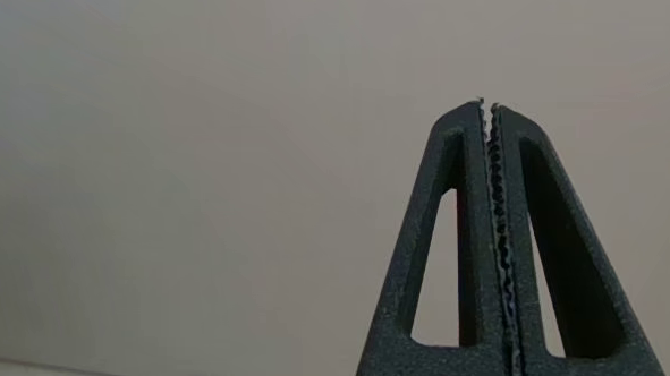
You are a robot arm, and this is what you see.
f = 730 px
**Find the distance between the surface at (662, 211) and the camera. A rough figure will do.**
Close to 23 inches.

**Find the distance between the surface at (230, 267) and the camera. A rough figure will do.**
Close to 29 inches.

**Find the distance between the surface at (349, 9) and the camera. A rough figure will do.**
Close to 20 inches.

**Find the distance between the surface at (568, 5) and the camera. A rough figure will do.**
Close to 19 inches.

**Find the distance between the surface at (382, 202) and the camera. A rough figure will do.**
Close to 25 inches.

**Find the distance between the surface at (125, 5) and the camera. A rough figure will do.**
Close to 22 inches.

